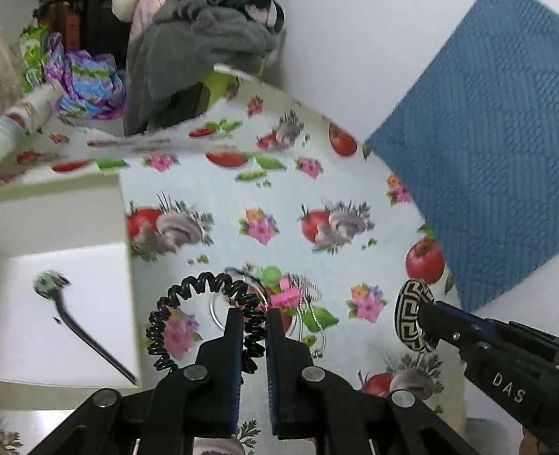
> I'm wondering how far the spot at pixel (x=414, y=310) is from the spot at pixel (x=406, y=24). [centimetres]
About 55.9 cm
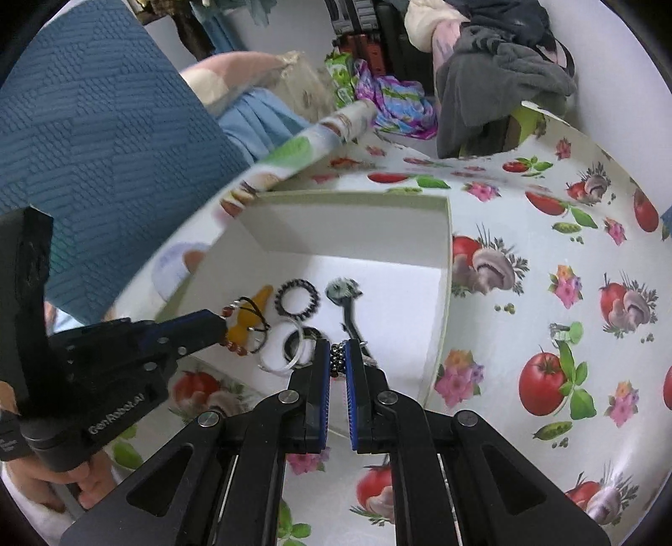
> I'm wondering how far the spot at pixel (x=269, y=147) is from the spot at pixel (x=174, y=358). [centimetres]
About 45.7 cm
